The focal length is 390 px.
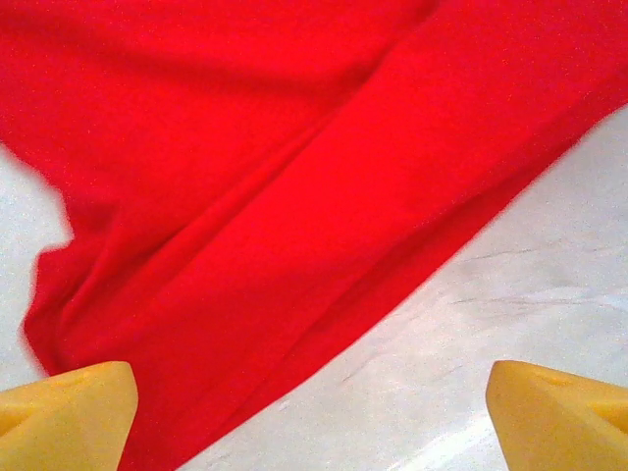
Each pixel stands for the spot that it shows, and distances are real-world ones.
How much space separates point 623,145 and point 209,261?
271 mm

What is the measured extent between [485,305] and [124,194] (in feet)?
0.689

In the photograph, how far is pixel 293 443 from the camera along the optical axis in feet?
0.640

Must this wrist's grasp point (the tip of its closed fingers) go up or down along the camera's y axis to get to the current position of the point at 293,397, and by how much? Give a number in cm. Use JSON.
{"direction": "down", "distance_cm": 4.9}

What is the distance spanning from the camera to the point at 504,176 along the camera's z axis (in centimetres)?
22.9

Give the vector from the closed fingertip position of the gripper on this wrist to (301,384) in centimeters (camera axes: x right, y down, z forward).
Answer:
(-0.4, 4.2, 10.9)

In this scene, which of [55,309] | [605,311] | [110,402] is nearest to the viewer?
[110,402]

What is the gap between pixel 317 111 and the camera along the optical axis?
0.225m

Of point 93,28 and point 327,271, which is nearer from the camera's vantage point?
point 327,271

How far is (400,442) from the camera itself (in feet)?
0.649

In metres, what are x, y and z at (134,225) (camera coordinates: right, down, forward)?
(-0.090, -0.006, 0.199)

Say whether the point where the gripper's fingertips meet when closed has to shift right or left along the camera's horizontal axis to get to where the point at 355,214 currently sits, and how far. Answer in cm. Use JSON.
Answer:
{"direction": "right", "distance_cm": 2.6}

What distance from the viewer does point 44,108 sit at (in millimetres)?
226

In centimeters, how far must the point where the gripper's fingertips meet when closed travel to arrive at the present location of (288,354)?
11.5

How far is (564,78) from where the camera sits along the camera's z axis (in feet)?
0.804

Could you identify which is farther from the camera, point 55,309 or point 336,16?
point 336,16

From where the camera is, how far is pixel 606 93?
25.1 cm

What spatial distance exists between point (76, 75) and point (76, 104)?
1.9 cm

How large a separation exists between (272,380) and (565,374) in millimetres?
148

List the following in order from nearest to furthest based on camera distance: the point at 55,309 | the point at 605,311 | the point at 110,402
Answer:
the point at 110,402
the point at 55,309
the point at 605,311

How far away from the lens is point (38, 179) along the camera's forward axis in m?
0.220

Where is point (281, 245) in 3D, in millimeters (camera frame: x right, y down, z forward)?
(-15, 5, 209)

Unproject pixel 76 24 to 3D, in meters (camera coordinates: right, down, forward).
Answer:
(-0.143, -0.131, 0.235)

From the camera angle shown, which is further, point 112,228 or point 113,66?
point 113,66

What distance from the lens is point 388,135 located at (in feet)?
0.743

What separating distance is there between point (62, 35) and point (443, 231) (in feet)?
0.848

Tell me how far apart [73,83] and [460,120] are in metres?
0.234
